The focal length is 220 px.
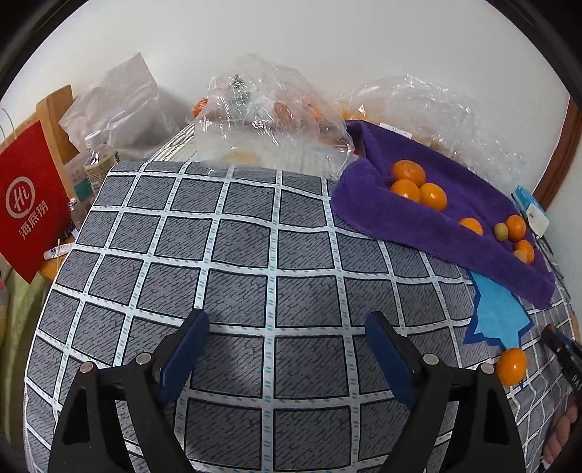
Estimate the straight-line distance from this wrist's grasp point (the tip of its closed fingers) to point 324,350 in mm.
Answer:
33

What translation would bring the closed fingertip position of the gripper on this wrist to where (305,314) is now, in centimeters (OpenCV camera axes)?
(1.1, 0.2, -0.5)

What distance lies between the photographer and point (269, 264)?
14.3 cm

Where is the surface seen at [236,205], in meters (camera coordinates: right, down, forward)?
(-0.039, -0.035, 0.169)

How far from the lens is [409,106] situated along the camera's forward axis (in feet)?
0.98

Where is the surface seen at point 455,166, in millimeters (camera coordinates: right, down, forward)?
(272, -138, 268)

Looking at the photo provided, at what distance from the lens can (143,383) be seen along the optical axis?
54 mm

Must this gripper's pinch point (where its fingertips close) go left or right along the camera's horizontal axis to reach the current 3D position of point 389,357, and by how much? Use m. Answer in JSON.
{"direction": "right", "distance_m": 0.040}

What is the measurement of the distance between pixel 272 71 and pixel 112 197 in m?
0.25

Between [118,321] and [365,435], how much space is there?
0.498 ft

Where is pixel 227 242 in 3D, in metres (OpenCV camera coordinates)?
(-0.040, -0.006, 0.148)

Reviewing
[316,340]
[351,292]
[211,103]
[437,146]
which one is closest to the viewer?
[316,340]

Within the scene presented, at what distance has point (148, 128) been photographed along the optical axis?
0.31 metres

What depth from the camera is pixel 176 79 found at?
0.33 m

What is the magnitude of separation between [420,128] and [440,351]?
1.251 ft

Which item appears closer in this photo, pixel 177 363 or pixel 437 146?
pixel 177 363

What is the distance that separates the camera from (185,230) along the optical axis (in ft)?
0.49

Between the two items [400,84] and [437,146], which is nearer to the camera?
[400,84]

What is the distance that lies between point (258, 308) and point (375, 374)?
0.08m

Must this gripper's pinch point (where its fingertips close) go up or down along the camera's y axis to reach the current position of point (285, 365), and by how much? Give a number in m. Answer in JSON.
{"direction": "down", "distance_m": 0.024}

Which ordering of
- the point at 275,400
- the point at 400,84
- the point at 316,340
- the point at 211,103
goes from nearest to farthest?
the point at 275,400 → the point at 316,340 → the point at 211,103 → the point at 400,84

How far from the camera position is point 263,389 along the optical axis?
9.5 centimetres

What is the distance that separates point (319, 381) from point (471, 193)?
375 mm

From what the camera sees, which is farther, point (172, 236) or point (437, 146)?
point (437, 146)

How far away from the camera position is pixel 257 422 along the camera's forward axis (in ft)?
0.27

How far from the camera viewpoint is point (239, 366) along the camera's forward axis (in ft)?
0.33

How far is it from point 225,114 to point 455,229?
0.25m
